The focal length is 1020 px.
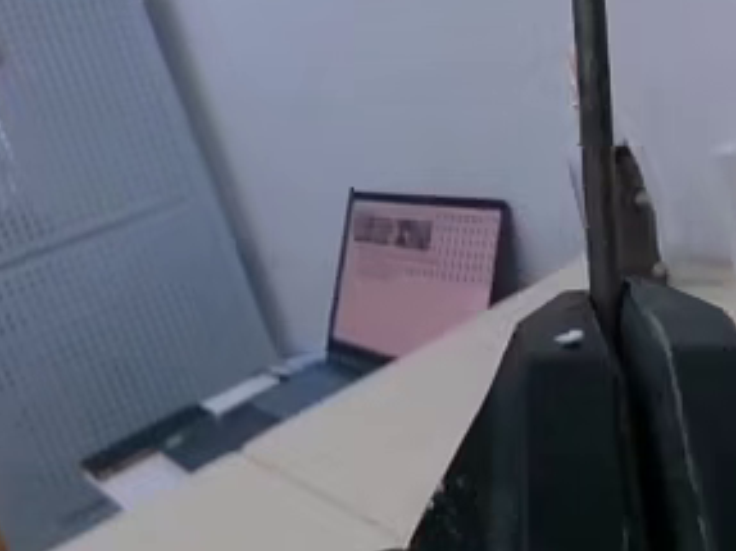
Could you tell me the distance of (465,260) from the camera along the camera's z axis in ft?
3.647

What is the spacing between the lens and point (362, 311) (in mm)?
1296

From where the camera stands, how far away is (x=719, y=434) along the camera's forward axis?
67 mm

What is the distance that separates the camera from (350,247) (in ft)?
4.351

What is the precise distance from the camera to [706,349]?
7.6 centimetres

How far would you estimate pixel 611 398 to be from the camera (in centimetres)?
7.2

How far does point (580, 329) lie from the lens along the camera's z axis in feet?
0.276

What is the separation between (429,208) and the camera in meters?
1.175
